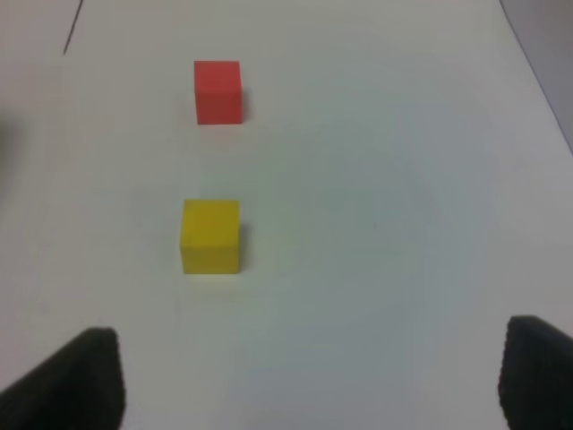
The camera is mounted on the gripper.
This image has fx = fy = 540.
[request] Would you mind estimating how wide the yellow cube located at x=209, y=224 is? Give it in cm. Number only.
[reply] 4.0
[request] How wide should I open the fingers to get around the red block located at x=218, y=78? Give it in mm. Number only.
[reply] 40
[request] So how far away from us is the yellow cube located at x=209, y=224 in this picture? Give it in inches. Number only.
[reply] 15.3
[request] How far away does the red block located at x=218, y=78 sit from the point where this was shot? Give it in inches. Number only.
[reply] 19.0
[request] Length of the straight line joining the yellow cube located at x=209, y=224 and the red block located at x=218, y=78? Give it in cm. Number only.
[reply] 16.0
